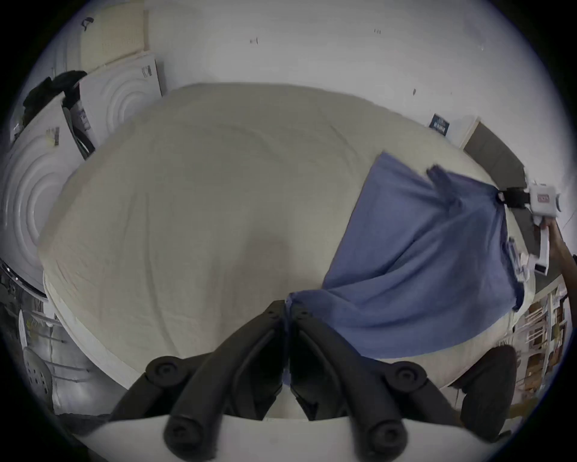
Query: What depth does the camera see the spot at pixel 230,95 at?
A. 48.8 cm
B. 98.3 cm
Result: A
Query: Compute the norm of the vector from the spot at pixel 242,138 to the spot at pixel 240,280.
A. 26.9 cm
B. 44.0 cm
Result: A
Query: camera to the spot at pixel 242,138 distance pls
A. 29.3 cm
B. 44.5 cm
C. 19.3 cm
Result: A
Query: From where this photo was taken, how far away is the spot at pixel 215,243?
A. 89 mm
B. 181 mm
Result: B
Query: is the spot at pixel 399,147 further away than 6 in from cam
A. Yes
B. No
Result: A
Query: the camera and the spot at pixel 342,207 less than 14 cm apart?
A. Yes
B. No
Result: B
